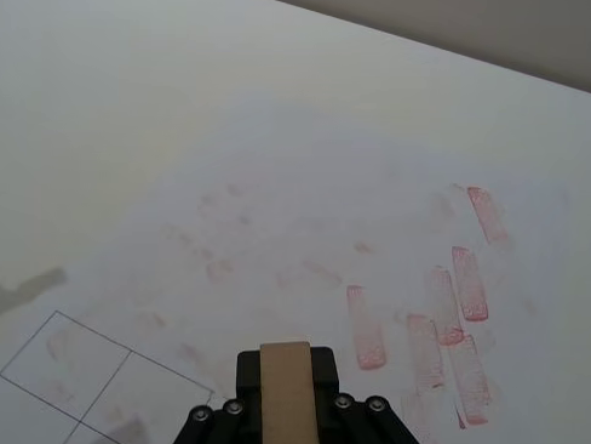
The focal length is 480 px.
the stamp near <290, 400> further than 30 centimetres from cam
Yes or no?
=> No
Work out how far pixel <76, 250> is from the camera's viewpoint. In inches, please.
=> Somewhere near 8.9 inches.
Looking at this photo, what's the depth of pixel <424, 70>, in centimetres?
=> Estimated at 34.2 centimetres.
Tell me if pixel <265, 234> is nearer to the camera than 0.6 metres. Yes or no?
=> Yes
